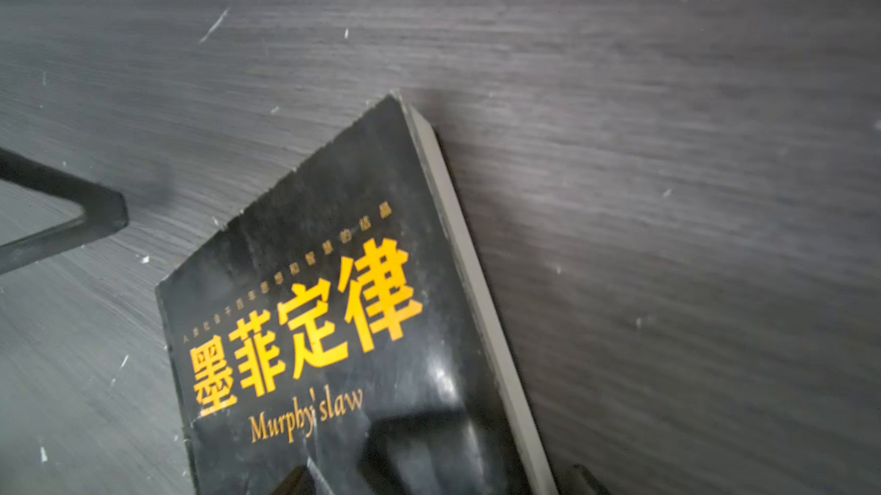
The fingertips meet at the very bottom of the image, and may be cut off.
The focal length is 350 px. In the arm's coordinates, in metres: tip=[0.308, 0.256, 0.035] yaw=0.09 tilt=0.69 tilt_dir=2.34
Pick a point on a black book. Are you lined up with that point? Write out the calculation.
Black book: at (341, 359)
Spot straight below the gripper: (437, 481)
Error right in the picture ≈ -0.034 m
Error up in the picture ≈ 0.029 m
Picture right, in the arm's axes = (cos(yaw), sin(yaw)) = (cos(0.09), sin(0.09)) = (0.996, 0.090)
Picture up, in the arm's axes = (-sin(yaw), cos(yaw)) = (-0.090, 0.996)
Move = error right * picture right + error up * picture up = -0.034 * (0.996, 0.090) + 0.029 * (-0.090, 0.996) = (-0.036, 0.026) m
New position = tip + move = (0.308, 0.256) + (-0.036, 0.026) = (0.272, 0.282) m
Length of the move = sqrt((-0.036)^2 + 0.026^2) = 0.044 m
Lined up (within 0.02 m)? 0.044 >= 0.02, so no
